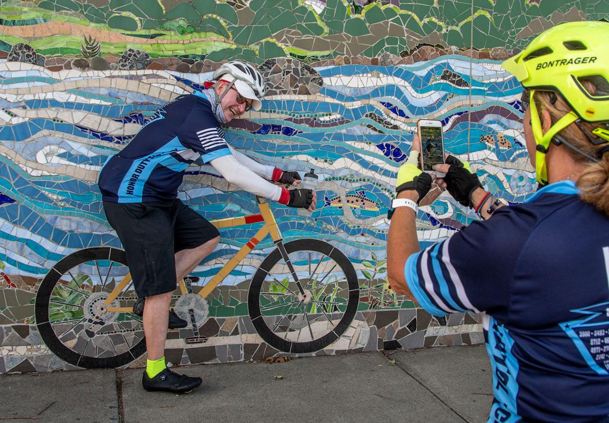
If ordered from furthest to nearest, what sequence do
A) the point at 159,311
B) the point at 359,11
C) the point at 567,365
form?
the point at 359,11, the point at 159,311, the point at 567,365

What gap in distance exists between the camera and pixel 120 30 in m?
3.82

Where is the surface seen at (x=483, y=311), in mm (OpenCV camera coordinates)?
(505, 283, 1490)

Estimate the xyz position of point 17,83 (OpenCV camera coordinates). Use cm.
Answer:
(-201, -89, 371)

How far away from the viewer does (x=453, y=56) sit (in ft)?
14.9

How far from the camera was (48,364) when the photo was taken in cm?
389

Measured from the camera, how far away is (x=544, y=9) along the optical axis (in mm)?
4723

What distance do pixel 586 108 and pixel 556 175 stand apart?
20 centimetres

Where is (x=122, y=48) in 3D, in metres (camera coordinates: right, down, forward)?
(-1.32, -1.19, 3.84)

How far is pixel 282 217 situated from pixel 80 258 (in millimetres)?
1562

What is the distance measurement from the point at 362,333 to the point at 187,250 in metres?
1.68

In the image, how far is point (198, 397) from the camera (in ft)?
12.0

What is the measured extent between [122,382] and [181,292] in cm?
77

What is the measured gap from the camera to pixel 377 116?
443 centimetres

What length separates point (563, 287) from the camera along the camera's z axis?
1319 millimetres

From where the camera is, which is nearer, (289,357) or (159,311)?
(159,311)

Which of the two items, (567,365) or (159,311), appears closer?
(567,365)

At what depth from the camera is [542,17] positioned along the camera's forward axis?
186 inches

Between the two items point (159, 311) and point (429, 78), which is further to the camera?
point (429, 78)

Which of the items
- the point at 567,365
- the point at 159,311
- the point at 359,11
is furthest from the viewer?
the point at 359,11

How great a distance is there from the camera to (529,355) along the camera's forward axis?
4.60ft

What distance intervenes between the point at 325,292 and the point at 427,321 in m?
0.99

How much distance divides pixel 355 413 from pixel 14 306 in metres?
2.54
